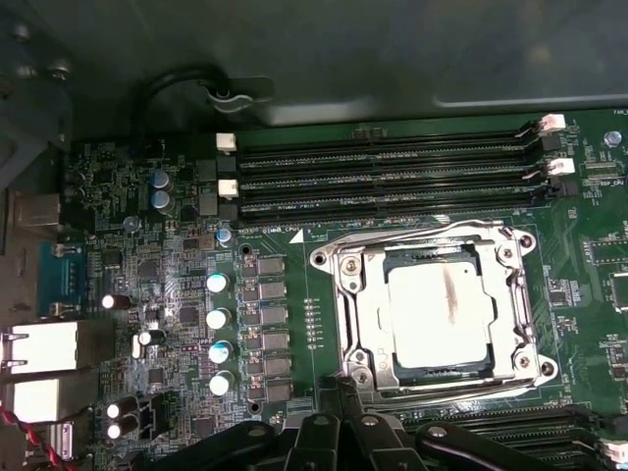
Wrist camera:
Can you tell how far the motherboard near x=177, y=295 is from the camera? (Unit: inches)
Approx. 6.6 inches.
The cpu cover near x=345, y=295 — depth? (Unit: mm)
Approx. 164 millimeters.
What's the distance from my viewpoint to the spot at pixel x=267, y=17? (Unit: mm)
Approx. 121 millimeters.
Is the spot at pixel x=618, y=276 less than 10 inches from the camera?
Yep.
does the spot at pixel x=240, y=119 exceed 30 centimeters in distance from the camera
Nope.
